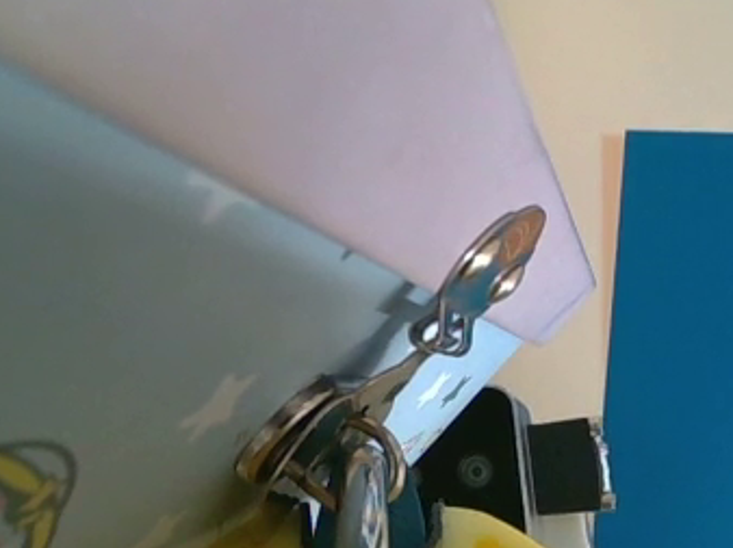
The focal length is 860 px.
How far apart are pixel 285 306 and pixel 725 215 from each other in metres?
0.607

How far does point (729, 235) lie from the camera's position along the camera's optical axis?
609mm

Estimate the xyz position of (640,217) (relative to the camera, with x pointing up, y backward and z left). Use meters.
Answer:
(0.042, -0.629, -0.202)

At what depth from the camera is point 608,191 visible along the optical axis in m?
0.637

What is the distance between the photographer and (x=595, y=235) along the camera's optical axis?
63.8 centimetres

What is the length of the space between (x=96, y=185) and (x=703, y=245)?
0.623m

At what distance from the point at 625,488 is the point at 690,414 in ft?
0.232

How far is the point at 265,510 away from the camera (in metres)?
0.083

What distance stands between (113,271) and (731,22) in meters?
0.660

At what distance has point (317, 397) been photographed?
7.7 centimetres

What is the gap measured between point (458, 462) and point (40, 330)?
0.175m

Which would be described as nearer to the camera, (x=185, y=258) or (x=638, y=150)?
(x=185, y=258)

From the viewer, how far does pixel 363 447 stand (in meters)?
0.079

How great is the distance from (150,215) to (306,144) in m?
0.013

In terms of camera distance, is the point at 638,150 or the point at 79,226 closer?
the point at 79,226

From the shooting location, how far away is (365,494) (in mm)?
74

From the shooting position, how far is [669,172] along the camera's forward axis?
24.60 inches

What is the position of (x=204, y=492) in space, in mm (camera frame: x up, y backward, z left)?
(-19, -73, 14)

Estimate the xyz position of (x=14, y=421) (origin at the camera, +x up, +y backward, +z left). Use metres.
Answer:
(-0.009, -0.052, 0.022)

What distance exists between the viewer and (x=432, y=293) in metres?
0.085
